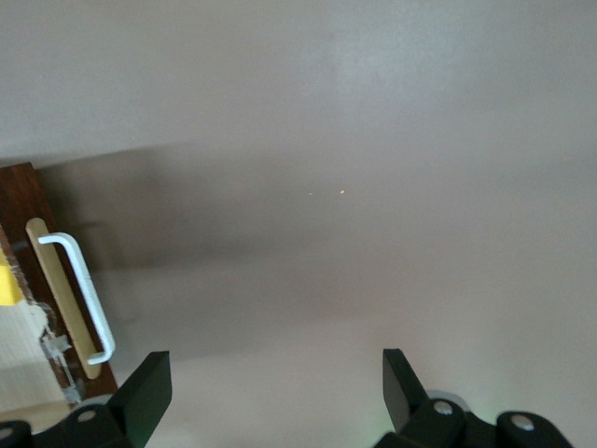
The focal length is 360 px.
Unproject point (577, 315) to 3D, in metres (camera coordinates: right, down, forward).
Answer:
(0.445, 0.144, 0.575)

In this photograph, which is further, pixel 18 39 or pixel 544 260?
pixel 544 260

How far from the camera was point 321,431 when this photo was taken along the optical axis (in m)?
0.653

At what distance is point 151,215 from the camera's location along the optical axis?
529 millimetres

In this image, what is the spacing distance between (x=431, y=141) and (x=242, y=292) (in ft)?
1.172

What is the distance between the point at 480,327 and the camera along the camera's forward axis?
58.3 cm

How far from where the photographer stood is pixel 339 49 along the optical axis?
1.506ft

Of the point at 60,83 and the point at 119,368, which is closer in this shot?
the point at 60,83

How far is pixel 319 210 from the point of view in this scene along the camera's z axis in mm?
525

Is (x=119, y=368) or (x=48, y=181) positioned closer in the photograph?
(x=48, y=181)

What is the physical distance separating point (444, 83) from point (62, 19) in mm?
494

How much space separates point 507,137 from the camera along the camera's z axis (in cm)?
49.1

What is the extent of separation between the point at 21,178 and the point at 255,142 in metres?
0.270

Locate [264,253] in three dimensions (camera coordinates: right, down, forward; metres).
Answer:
(-0.055, 0.042, 0.546)

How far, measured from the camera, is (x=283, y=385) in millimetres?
622

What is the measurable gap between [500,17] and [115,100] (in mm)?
507

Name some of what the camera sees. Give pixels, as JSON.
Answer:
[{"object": "handle", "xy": [84, 294]}]

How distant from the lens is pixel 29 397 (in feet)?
1.593
